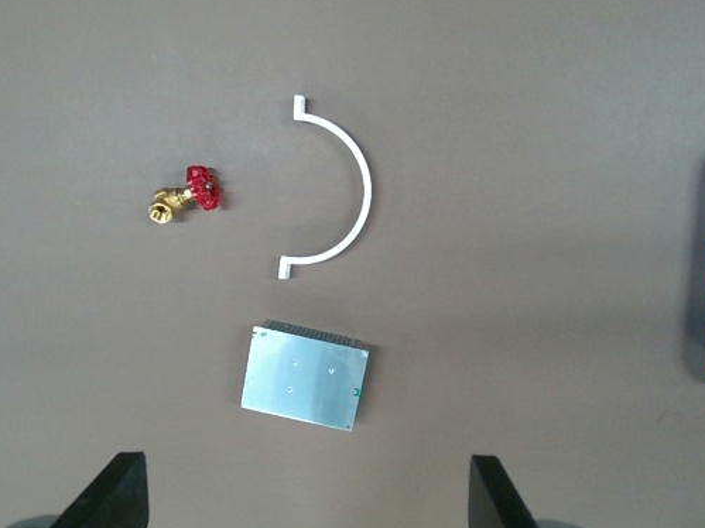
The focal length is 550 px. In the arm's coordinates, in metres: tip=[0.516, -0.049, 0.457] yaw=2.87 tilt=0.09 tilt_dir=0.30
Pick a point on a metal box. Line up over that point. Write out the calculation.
Metal box: at (304, 372)
Where the gripper would land: (365, 276)
Offset right in the picture ~ -0.069 m
Offset up in the picture ~ -0.102 m
Picture right, in the arm's axes = (cos(yaw), sin(yaw)) = (cos(2.87), sin(2.87)) = (-0.963, 0.268)
Picture up, in the arm's axes = (-sin(yaw), cos(yaw)) = (-0.268, -0.963)
Move = offset right * picture right + offset up * picture up = -0.069 * (-0.963, 0.268) + (-0.102) * (-0.268, -0.963) = (0.094, 0.080) m
Target = tip + move = (0.516, -0.049) + (0.094, 0.080) = (0.610, 0.031) m
Distance to move = sqrt(0.094**2 + 0.080**2) = 0.123 m
Lined up before moving (within 0.02 m)? 0.123 >= 0.02, so no
